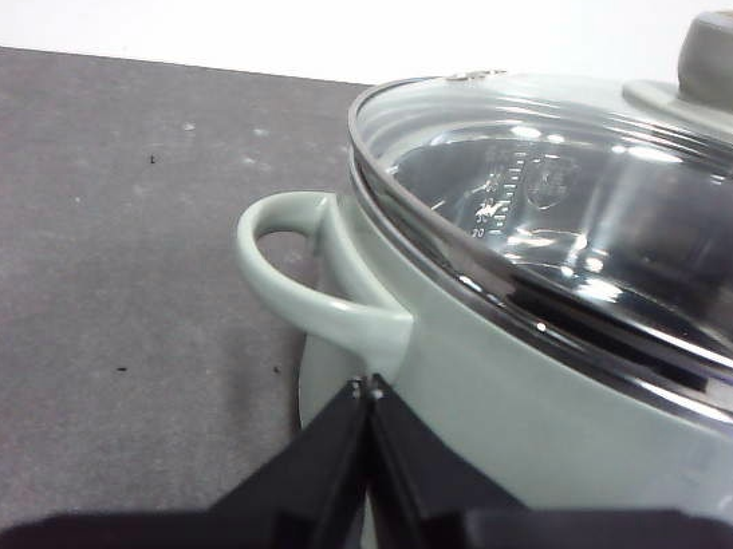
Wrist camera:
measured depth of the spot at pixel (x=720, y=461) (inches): 5.2
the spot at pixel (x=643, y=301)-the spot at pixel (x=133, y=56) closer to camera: spot at pixel (x=643, y=301)
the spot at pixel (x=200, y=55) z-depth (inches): 28.8
